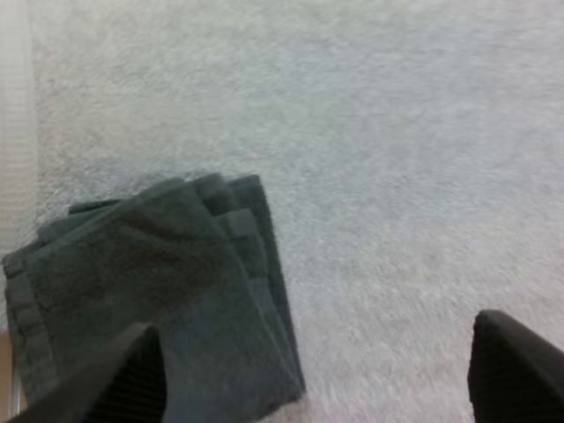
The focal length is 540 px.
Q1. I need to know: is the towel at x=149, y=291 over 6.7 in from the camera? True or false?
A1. True.

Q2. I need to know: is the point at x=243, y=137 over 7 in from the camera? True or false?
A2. True.

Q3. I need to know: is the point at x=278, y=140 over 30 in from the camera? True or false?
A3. False.

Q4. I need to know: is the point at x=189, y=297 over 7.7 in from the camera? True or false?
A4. True.

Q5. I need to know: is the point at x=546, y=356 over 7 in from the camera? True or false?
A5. False.

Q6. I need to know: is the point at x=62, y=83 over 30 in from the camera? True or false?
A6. False.

